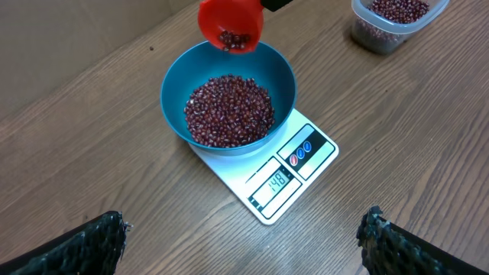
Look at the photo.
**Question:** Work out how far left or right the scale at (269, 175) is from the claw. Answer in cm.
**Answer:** Probably 3 centimetres to the right.

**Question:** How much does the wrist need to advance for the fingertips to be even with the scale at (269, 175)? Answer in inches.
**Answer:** Approximately 8 inches.

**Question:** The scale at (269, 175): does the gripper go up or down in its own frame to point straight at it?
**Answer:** It's down.

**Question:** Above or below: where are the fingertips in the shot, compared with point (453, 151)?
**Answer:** The fingertips appear below point (453, 151) in the shot.

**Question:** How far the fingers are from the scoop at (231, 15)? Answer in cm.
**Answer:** The scoop at (231, 15) is 20 centimetres away.

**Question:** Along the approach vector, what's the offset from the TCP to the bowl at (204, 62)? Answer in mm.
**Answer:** 295 millimetres more.

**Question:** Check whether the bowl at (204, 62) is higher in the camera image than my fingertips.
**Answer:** Yes.

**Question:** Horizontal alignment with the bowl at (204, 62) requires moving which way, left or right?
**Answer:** Left.

